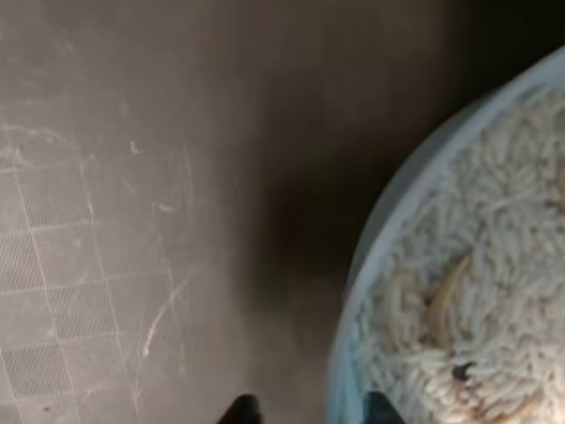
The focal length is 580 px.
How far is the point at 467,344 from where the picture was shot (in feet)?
0.361

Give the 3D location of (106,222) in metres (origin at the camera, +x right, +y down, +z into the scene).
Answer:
(-0.036, 0.002, 0.122)

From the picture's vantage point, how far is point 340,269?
0.126 m

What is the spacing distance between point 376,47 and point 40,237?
3.12 inches

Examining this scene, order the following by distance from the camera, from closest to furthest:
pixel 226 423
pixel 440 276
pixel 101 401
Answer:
pixel 226 423 < pixel 440 276 < pixel 101 401

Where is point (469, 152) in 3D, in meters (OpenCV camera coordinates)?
(0.035, -0.011, 0.107)

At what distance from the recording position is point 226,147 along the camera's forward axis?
121 mm

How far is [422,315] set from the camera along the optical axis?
0.359 ft

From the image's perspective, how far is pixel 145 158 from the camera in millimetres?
120

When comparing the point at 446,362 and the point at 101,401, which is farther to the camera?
the point at 101,401

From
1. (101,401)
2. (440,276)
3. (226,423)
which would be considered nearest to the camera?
(226,423)

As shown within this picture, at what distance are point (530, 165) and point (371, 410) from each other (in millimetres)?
55

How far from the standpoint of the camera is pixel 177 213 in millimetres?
123

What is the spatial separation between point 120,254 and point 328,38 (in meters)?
0.062

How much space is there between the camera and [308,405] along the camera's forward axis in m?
0.133

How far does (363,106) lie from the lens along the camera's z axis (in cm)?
11.9

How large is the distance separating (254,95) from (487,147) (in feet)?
0.153

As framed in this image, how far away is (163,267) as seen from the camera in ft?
0.409

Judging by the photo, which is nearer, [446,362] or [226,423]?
[226,423]

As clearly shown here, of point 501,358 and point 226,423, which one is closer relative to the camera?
point 226,423

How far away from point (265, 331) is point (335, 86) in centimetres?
5.5

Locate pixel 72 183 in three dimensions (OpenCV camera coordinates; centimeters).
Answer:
(-4.3, -0.6, 12.0)

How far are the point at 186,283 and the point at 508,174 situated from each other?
6.9 cm
